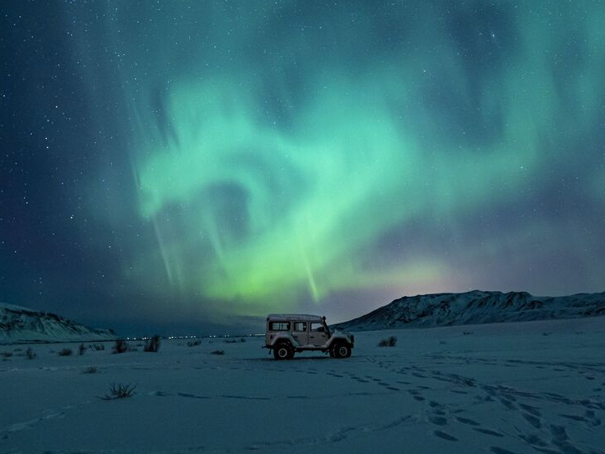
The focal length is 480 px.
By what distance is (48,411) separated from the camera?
7482mm

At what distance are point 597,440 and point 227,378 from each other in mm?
8867

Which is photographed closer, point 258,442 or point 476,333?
point 258,442

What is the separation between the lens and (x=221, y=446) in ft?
16.7

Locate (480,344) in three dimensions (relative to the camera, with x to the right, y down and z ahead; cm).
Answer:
(999, 657, 2641)

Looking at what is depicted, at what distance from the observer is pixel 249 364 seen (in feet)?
56.6

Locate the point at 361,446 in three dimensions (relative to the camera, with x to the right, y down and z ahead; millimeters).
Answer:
(617, 2292, 4958)

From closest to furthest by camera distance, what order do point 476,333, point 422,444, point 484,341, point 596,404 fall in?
point 422,444 < point 596,404 < point 484,341 < point 476,333

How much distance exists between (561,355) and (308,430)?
13.4 metres

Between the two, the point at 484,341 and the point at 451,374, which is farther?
the point at 484,341

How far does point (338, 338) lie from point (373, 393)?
37.9ft

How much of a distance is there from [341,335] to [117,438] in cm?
1545

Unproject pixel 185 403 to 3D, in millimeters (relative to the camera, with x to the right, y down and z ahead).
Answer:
(-1971, 2980, 8104)

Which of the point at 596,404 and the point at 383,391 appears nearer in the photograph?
the point at 596,404

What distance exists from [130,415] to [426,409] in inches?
171

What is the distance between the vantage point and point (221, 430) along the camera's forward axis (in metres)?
5.95

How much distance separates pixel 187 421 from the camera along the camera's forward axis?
651cm

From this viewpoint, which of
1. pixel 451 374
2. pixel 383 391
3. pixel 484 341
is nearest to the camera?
pixel 383 391

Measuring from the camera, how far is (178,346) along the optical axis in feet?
122

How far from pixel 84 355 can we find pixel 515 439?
82.8ft

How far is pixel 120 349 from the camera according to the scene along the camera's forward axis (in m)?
28.0

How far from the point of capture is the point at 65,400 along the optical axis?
28.5ft

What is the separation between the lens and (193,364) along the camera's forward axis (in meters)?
17.1
